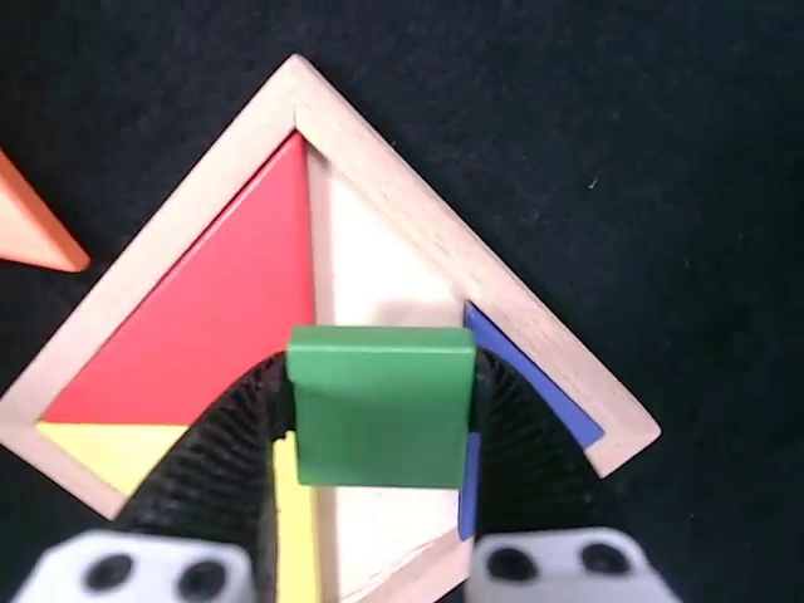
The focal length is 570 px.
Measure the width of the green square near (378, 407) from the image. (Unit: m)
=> 0.037 m
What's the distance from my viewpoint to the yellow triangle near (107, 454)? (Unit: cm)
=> 14.7 cm
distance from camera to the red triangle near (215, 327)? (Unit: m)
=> 0.132 m
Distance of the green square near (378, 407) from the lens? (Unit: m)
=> 0.119 m
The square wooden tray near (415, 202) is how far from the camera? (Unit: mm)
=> 128 mm
